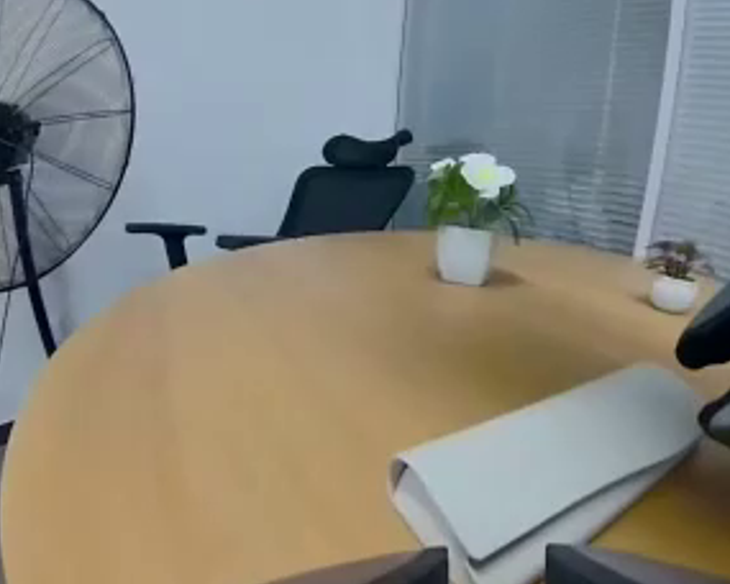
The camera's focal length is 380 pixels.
1. Along the viewing direction, how far away is the surface at (x=180, y=331)? Answer in millimeters. No need to be exact.
341
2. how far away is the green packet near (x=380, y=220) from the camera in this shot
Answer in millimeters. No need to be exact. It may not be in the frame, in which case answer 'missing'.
missing
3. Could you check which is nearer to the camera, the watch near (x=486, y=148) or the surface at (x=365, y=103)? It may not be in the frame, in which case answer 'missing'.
missing
4. From the case near (x=546, y=482), how far is the surface at (x=472, y=249)? Answer in millimeters. No need to be exact. It may not be in the frame, in which case answer 'missing'.
348
